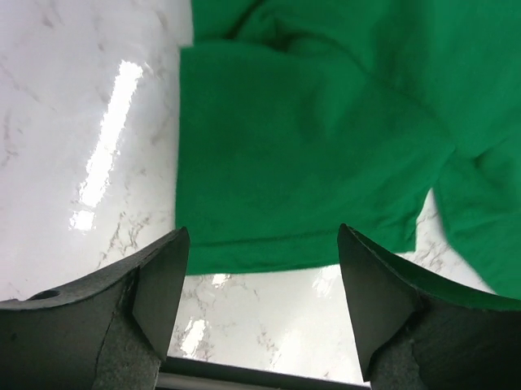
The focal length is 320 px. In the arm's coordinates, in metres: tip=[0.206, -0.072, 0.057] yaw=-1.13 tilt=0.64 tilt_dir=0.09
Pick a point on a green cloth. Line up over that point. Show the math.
Green cloth: at (328, 110)
Where the gripper would land: (242, 205)
Error right in the picture ~ 0.047 m
Error up in the picture ~ 0.056 m
Picture right, in the arm's axes = (cos(yaw), sin(yaw)) = (cos(-1.13), sin(-1.13)) = (0.427, -0.904)
Picture up, in the arm's axes = (-sin(yaw), cos(yaw)) = (0.904, 0.427)
Move = error right * picture right + error up * picture up = 0.047 * (0.427, -0.904) + 0.056 * (0.904, 0.427) = (0.071, -0.019) m
Goal = tip + move = (0.206, -0.072) + (0.071, -0.019) = (0.277, -0.091) m
Length of the move = sqrt(0.071**2 + (-0.019)**2) = 0.073 m
Lined up before moving (within 0.02 m)? 0.073 >= 0.02, so no
